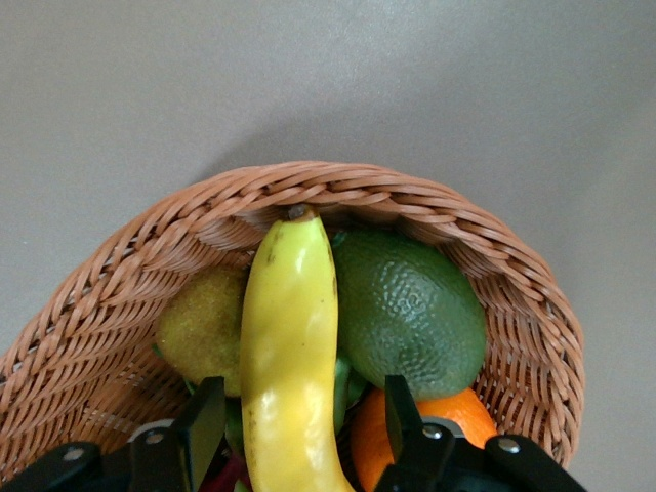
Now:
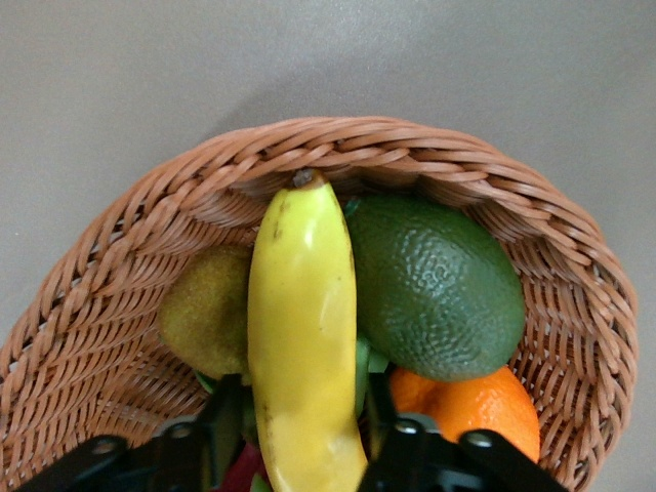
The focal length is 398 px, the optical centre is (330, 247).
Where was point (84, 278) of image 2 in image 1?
[95, 288]
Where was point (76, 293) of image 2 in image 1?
[86, 301]
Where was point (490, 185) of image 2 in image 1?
[458, 227]
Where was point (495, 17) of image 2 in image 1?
[472, 83]
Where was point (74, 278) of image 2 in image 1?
[85, 287]
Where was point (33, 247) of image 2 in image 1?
[38, 257]
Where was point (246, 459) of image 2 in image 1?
[229, 465]
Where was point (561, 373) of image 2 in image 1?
[520, 400]
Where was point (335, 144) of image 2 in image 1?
[328, 184]
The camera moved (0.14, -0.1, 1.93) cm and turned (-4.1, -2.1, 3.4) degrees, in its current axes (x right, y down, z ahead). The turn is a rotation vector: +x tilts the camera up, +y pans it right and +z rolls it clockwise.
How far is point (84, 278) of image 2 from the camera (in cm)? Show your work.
In image 1: (95, 288)
Lens distortion: small
Corrected for the turn = (95, 288) rotated by (4.1, 2.1, -3.4) degrees = (117, 272)
Shift in x = 117 - 84 = 33 px
Pixels from centre = 117 - 330 = -213 px
Depth = (focal length × move right - pixels from centre × move ahead) / shift = (398 × 0.14 - (-213) × 1.93) / 33 = (55.72 - (-411.09)) / 33 = 466.81 / 33 = 14.1 cm
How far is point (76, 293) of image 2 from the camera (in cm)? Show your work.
In image 1: (86, 301)
Lens distortion: small
Corrected for the turn = (86, 301) rotated by (4.1, 2.1, -3.4) degrees = (110, 285)
Shift in x = 110 - 76 = 34 px
Pixels from centre = 110 - 330 = -220 px
Depth = (focal length × move right - pixels from centre × move ahead) / shift = (398 × 0.14 - (-220) × 1.93) / 34 = (55.72 - (-424.6)) / 34 = 480.32 / 34 = 14.1 cm
